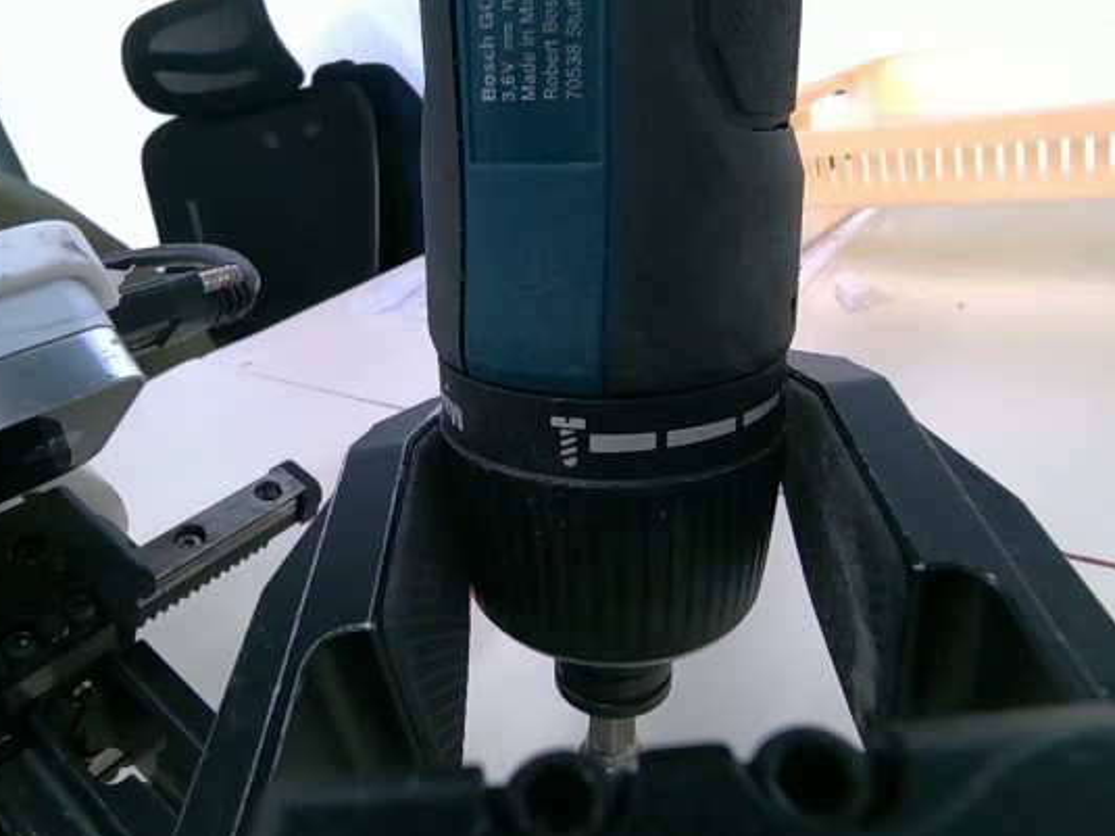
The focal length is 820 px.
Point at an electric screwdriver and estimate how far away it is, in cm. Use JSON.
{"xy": [611, 5], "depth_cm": 6.3}
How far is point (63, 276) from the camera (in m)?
0.113
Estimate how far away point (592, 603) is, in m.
0.083
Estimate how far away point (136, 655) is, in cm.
14.0
